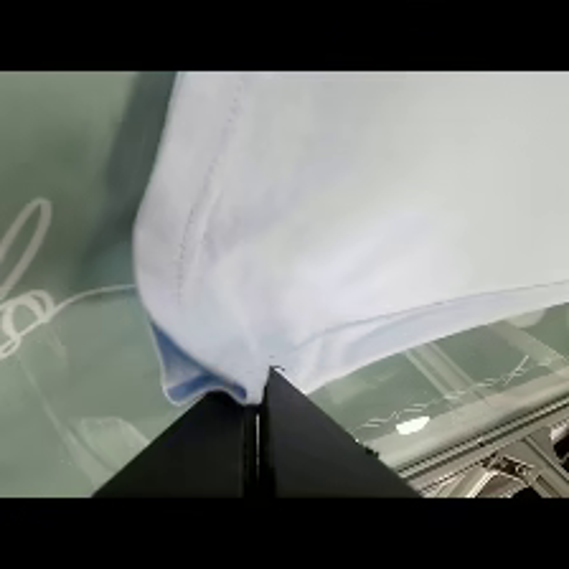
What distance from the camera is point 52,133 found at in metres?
0.12

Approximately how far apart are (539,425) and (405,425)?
20.3 cm

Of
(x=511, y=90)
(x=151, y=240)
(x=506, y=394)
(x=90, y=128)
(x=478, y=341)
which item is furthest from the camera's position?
(x=506, y=394)

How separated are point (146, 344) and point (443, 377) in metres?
0.20

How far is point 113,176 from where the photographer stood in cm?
13.3

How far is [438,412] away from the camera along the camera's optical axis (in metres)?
0.36

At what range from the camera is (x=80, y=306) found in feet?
0.50

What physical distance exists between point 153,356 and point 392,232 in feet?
0.28

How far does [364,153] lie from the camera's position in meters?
0.17

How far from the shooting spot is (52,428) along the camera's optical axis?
0.18m

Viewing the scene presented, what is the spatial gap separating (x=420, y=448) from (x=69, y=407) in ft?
0.90

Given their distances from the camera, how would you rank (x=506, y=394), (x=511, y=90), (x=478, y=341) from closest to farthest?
1. (x=511, y=90)
2. (x=478, y=341)
3. (x=506, y=394)

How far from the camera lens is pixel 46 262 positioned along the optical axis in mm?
139

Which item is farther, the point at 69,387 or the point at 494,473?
the point at 494,473

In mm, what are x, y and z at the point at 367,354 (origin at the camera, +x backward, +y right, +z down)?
(-240, 40, 24)

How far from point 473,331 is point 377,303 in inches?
4.50

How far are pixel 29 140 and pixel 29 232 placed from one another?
0.86 inches

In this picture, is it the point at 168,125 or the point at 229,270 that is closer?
the point at 168,125

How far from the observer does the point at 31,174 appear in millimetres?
123

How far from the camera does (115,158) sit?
0.13m

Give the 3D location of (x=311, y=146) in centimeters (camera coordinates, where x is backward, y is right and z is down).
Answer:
(-15.5, 1.2, -3.8)

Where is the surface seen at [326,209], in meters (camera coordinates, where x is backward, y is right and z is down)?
(-0.174, 0.017, -0.024)

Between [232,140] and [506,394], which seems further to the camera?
[506,394]
